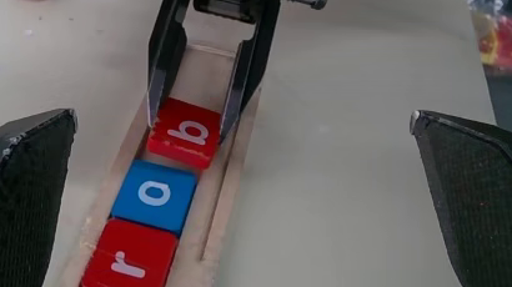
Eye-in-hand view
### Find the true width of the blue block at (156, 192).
3.1 centimetres.

